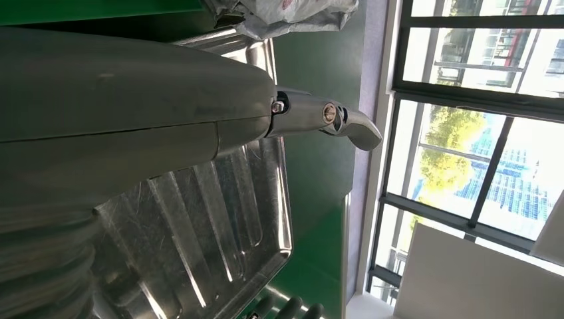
depth reading for point column 112, row 207 - 22.5 centimetres
